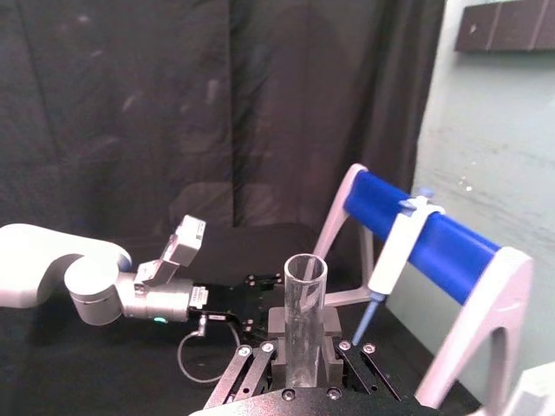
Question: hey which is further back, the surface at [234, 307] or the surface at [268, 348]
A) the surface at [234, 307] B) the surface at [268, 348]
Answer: A

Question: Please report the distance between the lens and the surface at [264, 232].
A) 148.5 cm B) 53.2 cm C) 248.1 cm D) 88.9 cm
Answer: D

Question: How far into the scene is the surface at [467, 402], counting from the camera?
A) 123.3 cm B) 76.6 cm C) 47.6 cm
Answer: C

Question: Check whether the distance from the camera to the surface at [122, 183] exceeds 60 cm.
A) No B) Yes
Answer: B

